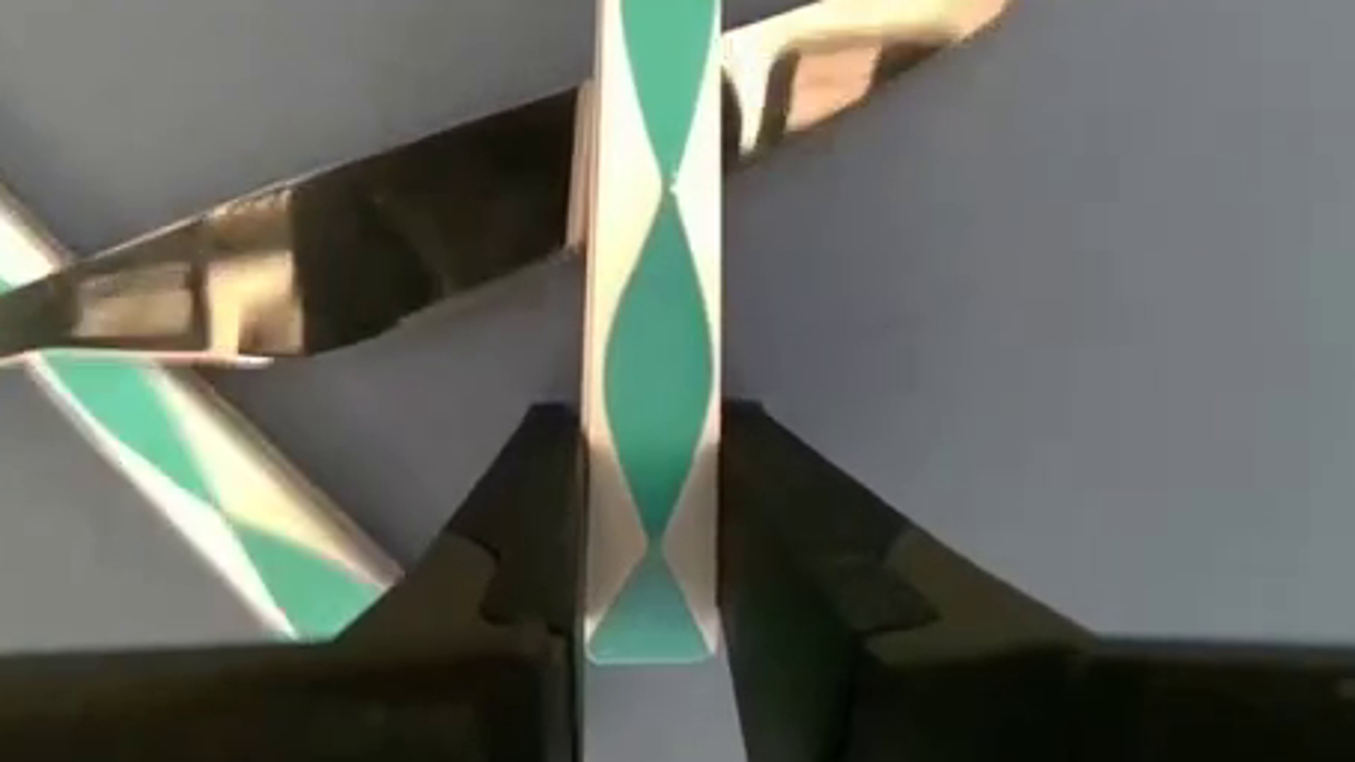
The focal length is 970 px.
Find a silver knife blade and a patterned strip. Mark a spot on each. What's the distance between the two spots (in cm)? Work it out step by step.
Silver knife blade: pixel (281, 278), depth ≈ 10.1 cm
Patterned strip: pixel (650, 373), depth ≈ 9.2 cm
Offset across the image ≈ 3.8 cm
Depth offset = 10.1 − 9.2 = 0.9 cm
Straight-line distance = √(offset across the image² + depth offset²) = √(3.8² + 0.9²) = 3.9 cm
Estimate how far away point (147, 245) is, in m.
0.100
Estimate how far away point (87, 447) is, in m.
0.114
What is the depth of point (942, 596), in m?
0.066
